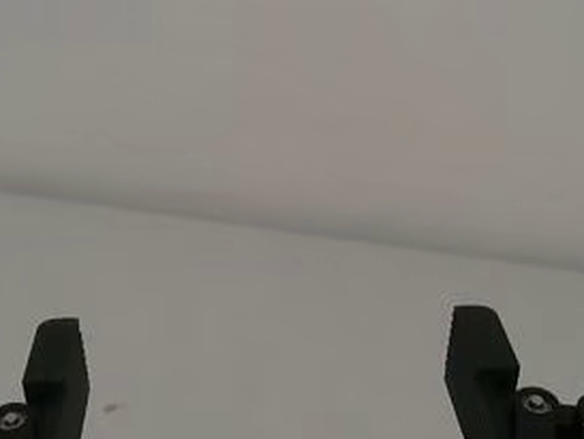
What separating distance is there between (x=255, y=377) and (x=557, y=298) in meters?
0.17

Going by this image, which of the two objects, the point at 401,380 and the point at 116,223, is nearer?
the point at 401,380

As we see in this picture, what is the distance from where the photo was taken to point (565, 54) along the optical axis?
434 millimetres

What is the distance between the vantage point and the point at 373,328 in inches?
16.60

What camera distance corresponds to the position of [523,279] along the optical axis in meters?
0.47

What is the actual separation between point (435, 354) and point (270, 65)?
0.597 feet

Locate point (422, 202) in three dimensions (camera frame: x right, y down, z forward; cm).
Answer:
(7.4, -1.0, 48.8)

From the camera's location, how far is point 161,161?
0.52m

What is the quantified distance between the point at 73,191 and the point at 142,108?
0.08 metres

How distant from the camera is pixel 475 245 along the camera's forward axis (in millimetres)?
492

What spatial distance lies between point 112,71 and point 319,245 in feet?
0.52

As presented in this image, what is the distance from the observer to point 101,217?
490 mm

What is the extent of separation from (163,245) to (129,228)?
0.084 feet

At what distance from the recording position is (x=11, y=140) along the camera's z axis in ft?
1.74

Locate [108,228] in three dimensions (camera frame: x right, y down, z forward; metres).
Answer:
(-0.106, 0.005, 0.480)

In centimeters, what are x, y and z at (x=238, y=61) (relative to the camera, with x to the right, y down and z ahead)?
(-3.1, -8.9, 47.3)

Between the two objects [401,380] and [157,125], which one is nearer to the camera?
[401,380]

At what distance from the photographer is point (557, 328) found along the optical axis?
42.6 cm

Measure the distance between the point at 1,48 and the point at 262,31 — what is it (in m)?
0.16

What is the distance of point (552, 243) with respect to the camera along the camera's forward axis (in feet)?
1.58
